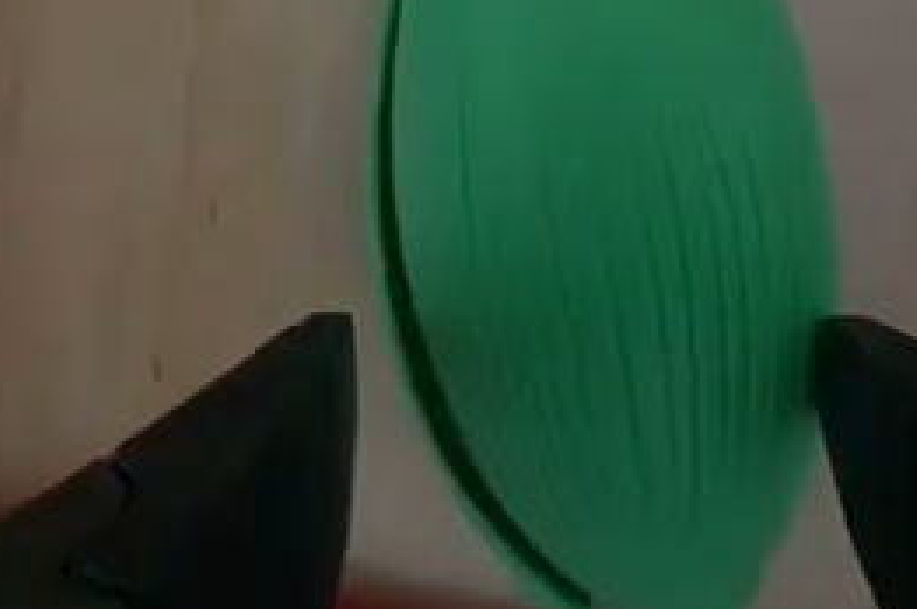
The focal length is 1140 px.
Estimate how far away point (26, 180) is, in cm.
14.0
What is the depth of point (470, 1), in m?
0.109
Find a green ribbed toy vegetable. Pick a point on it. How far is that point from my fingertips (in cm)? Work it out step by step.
Where the fingertips would meet: pixel (593, 382), depth ≈ 11.0 cm
Green ribbed toy vegetable: pixel (600, 183), depth ≈ 10.7 cm
Ahead = object depth − fingertip depth = 10.7 − 11.0 = -0.3 cm
Right of the fingertips ≈ 0.0 cm
Down from the fingertips ≈ -1.9 cm
Distance = √(ahead² + right² + down²) = √((-0.3)² + 0.0² + (-1.9)²) = 1.9 cm
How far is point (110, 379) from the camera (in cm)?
14.3
